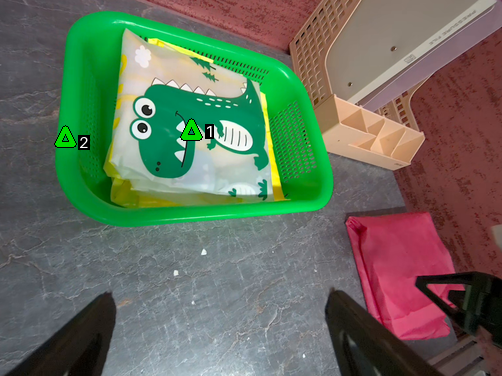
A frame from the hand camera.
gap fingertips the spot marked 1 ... 237 mm
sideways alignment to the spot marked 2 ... 152 mm to the left
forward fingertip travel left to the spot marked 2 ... 147 mm
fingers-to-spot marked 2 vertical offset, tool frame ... 25 mm up
